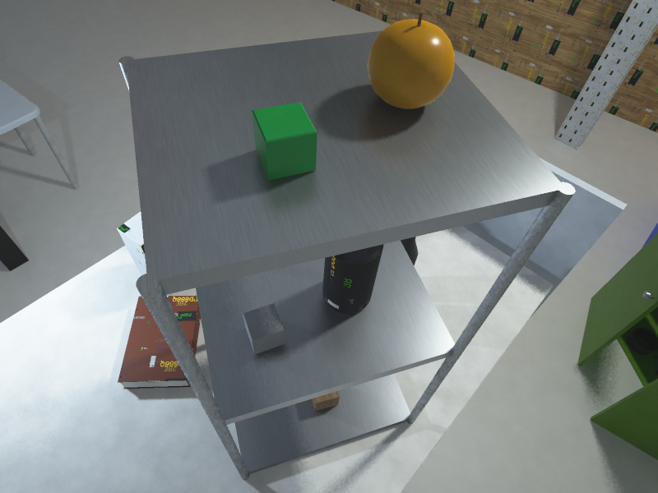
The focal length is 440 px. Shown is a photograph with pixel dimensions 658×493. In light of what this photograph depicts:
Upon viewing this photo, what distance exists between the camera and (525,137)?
8.710 ft

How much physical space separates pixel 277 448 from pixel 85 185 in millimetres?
1987

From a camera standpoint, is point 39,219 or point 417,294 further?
point 39,219

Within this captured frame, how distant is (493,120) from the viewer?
0.379 meters

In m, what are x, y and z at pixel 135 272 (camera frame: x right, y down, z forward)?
(-0.421, 0.056, 0.963)

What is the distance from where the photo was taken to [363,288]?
1.759 ft

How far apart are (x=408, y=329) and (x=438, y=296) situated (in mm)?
416

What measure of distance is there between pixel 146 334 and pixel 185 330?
0.234 feet

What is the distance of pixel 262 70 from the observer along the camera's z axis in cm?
40.7

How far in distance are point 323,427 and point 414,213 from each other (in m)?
0.576

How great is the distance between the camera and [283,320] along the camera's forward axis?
22.53 inches

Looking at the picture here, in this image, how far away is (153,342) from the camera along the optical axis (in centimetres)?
83.2

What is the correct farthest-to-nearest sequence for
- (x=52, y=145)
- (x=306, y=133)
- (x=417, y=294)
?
(x=52, y=145) > (x=417, y=294) > (x=306, y=133)

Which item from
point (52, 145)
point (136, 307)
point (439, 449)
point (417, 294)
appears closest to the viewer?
point (417, 294)

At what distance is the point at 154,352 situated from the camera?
820 millimetres

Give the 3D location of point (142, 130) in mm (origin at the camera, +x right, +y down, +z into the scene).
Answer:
(-146, -91, 348)

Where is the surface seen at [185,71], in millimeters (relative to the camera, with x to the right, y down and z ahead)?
(-129, -158, 399)

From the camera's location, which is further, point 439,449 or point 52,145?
point 52,145

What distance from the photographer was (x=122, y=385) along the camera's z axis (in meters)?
0.803

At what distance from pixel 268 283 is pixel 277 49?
301mm

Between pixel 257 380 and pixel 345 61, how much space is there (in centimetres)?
36.5

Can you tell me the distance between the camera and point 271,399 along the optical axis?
51.0cm

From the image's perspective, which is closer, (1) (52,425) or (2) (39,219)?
(1) (52,425)
